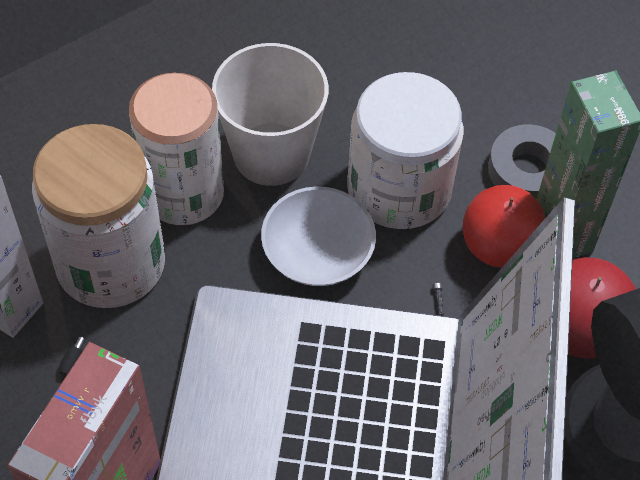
In camera coordinates, the plug near (71, 356) has a depth of 99.7 cm.
Measured from the camera, the closer of the surface at (238, 9) and the surface at (371, 108) is the surface at (371, 108).
The picture puts the can near (180, 145) at a depth of 97.3 cm.
Relative to the camera, the jar near (99, 215) sits at a depth of 92.0 cm.
From the look of it, the surface at (252, 94) is 109.1 cm from the camera.
The actual distance between the jar near (99, 215) and the can near (180, 145) is close to 9.0 cm.
The picture puts the surface at (344, 163) at a depth of 110.7 cm.
The direct distance between the surface at (262, 431) and the plug near (71, 356) works out to 15.7 cm.
